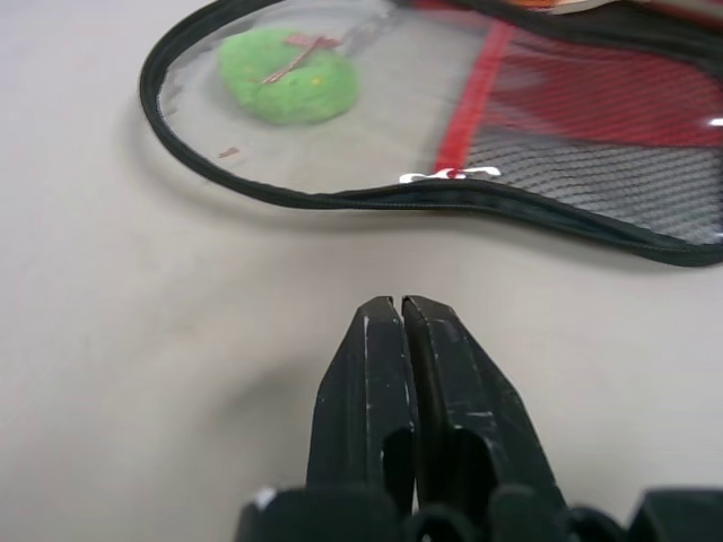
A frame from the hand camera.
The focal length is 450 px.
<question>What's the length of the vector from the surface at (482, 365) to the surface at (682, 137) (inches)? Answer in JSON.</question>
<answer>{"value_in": 7.0}</answer>
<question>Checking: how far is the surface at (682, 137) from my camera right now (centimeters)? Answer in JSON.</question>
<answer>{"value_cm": 18.4}</answer>
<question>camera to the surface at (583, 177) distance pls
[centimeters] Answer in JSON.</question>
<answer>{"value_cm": 17.5}</answer>
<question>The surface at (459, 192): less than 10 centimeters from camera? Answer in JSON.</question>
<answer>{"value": false}</answer>
